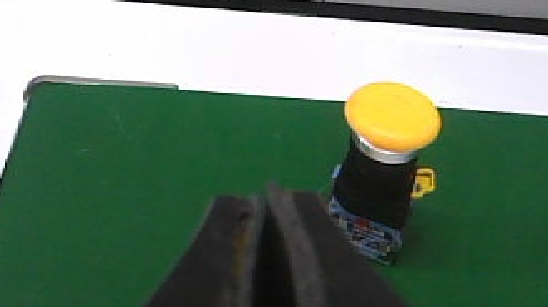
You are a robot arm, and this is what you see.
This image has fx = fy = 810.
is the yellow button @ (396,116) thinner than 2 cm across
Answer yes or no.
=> No.
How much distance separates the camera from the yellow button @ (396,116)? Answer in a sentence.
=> The camera is 32.2 cm from the yellow button @ (396,116).
